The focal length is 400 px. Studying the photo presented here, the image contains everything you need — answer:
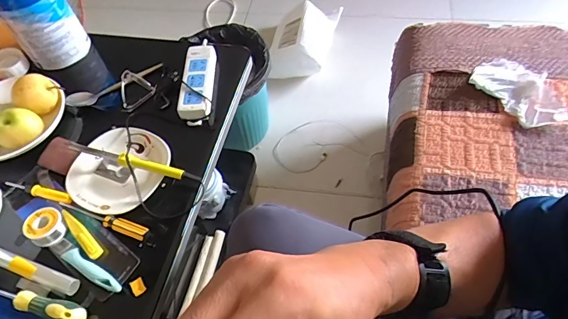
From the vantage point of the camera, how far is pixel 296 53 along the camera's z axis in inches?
48.70

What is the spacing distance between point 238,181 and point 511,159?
660 mm

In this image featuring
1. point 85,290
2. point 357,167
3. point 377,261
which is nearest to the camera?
point 377,261

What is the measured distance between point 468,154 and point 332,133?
1.651 feet

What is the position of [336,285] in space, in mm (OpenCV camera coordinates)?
(30, 72, 227)

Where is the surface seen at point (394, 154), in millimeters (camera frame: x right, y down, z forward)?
(234, -10, 835)

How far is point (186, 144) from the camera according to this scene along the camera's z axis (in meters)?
0.748

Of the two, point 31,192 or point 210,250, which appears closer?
point 31,192

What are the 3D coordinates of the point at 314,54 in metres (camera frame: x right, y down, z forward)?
(0.134, -0.461, 1.734)

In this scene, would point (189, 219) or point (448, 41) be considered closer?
point (189, 219)

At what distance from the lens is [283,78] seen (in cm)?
133.4

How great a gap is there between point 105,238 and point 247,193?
0.494 meters

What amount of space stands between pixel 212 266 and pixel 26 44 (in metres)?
0.583

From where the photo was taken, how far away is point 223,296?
200 mm

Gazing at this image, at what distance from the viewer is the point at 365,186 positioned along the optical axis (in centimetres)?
109.4

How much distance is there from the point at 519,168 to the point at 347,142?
20.93 inches

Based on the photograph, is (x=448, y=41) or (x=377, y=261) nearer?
(x=377, y=261)

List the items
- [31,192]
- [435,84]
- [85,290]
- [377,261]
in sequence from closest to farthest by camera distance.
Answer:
[377,261] → [85,290] → [31,192] → [435,84]

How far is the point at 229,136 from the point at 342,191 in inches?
13.47

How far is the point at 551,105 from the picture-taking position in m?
0.742

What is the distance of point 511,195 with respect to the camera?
670mm

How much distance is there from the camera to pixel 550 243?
303mm

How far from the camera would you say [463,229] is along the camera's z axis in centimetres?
34.6
